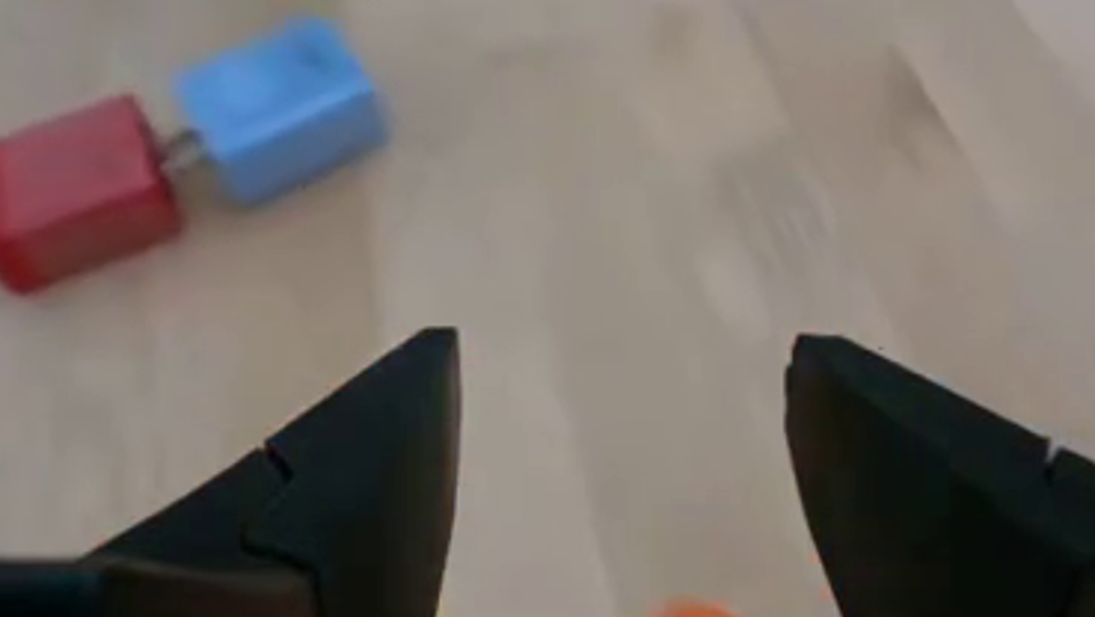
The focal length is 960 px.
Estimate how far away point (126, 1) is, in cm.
37.7
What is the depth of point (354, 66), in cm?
30.9
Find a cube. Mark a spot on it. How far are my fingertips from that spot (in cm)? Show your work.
Where the fingertips would meet: at (622, 366), depth ≈ 10.9 cm
Cube: at (280, 108), depth ≈ 30.0 cm
Forward = object depth - fingertip depth = 30.0 - 10.9 = 19.1 cm
Right of the fingertips ≈ -8.8 cm
Down from the fingertips ≈ -4.8 cm
Total distance = sqrt(forward^2 + right^2 + down^2) = sqrt(19.1^2 + (-8.8)^2 + (-4.8)^2) = 21.6 cm
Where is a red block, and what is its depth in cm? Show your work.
Position in the image: (69, 194)
Edge pixels: (39, 125), (89, 268)
Apparent size = sqrt((89 - 39)^2 + (268 - 125)^2) = 151 px
Physical size ≈ 4.8 cm
Depth = focal length * physical size / apparent size = 960 * 4.8 / 151 = 30.5 cm
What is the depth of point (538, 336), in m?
0.273
